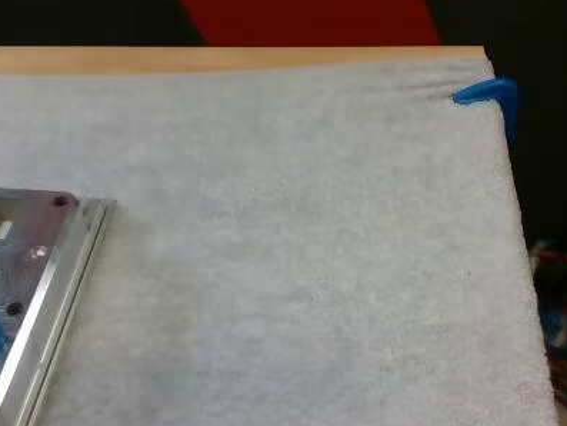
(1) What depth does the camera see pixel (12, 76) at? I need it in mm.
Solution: 812mm.
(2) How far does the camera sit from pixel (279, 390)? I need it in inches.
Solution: 22in.
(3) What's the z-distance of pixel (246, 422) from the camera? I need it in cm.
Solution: 54cm.
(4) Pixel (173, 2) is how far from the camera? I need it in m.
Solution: 1.16m.
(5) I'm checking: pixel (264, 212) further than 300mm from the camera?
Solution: Yes.
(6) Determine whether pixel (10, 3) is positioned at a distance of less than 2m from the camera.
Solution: Yes.
